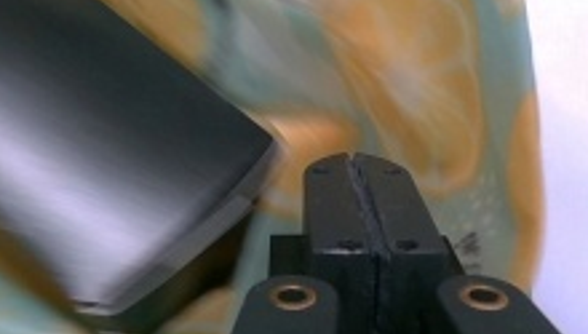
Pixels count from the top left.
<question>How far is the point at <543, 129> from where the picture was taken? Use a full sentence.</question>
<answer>The point at <543, 129> has a depth from the camera of 0.196 metres.</answer>
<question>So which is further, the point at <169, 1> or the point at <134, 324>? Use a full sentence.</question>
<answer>Comparing how far the point at <169, 1> and the point at <134, 324> are from the camera, the farther is the point at <169, 1>.</answer>
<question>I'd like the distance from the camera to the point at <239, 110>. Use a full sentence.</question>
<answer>Looking through the camera, the point at <239, 110> is about 0.119 metres away.</answer>
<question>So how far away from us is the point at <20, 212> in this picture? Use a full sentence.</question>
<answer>The depth of the point at <20, 212> is 0.103 metres.</answer>
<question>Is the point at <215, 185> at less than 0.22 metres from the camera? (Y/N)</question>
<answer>Y</answer>
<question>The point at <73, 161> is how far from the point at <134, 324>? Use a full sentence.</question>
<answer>The 3D distance between the point at <134, 324> and the point at <73, 161> comes to 0.033 metres.</answer>
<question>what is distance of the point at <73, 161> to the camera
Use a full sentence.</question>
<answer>From the lens, the point at <73, 161> is about 0.109 metres away.</answer>
